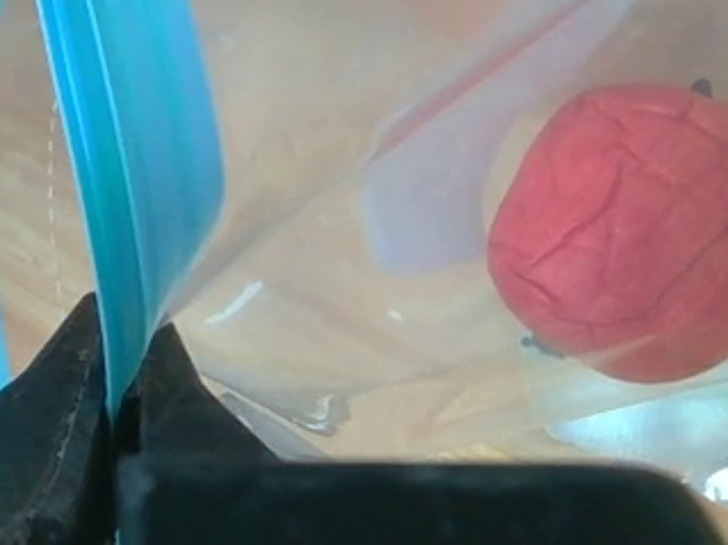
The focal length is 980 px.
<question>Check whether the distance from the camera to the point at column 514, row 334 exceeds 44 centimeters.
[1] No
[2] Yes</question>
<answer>1</answer>
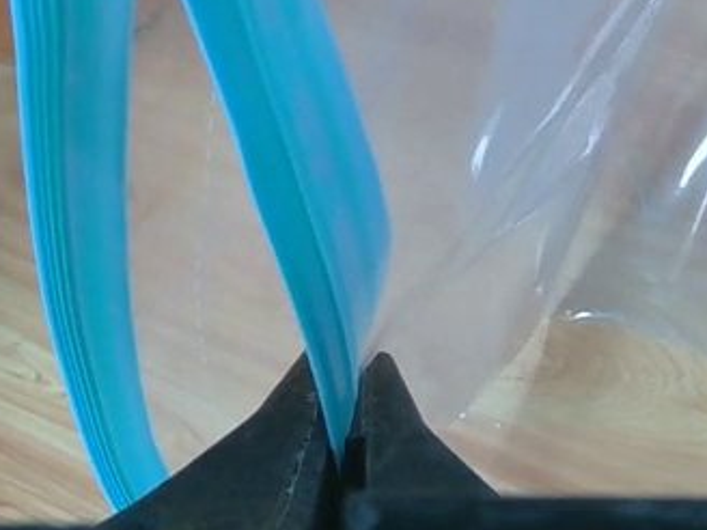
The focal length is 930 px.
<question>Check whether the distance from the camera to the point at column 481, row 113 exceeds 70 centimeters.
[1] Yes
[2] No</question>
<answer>2</answer>
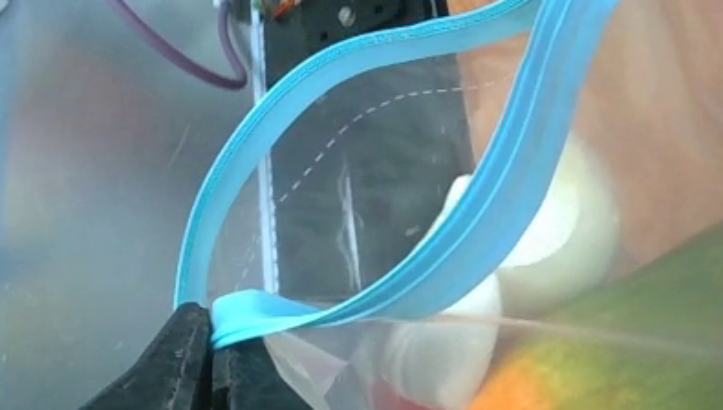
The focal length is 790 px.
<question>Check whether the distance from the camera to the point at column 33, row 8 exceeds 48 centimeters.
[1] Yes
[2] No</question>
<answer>1</answer>
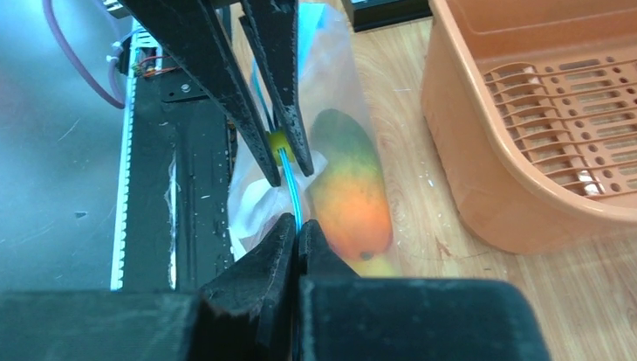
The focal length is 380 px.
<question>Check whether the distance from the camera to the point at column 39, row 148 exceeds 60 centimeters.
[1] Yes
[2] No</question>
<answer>2</answer>
